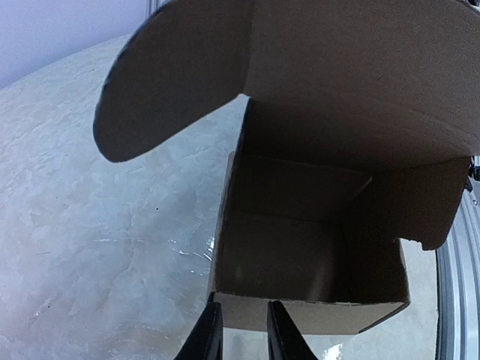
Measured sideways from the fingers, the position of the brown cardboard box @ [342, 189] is 2.9 inches to the right.
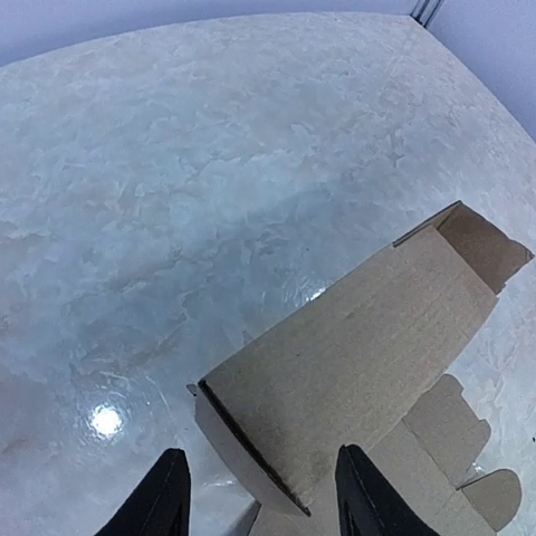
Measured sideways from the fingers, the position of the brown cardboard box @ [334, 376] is 1.1 inches to the right.
